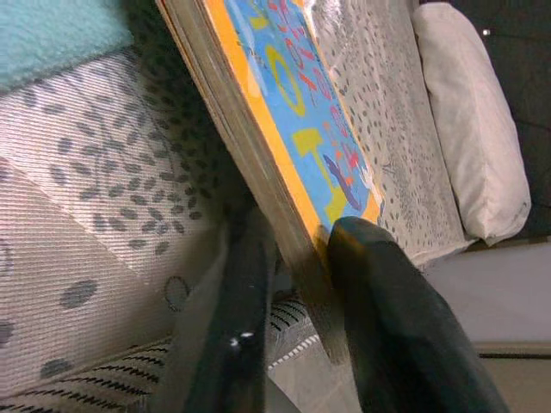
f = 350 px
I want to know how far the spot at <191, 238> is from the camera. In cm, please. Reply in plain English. Roughly 10.9 centimeters from the viewpoint.
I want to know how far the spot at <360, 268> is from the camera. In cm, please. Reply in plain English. Roughly 7.4 centimeters from the viewpoint.
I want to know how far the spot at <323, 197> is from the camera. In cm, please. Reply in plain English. Roughly 11.3 centimeters from the viewpoint.
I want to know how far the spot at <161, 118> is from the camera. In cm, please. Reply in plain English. Roughly 11.0 centimeters from the viewpoint.
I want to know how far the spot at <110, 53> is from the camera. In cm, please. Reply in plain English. Roughly 9.5 centimeters from the viewpoint.
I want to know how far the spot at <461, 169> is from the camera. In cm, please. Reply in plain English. Roughly 82.4 centimeters from the viewpoint.
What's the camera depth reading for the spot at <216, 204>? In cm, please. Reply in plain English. 12.1 centimeters, roughly.
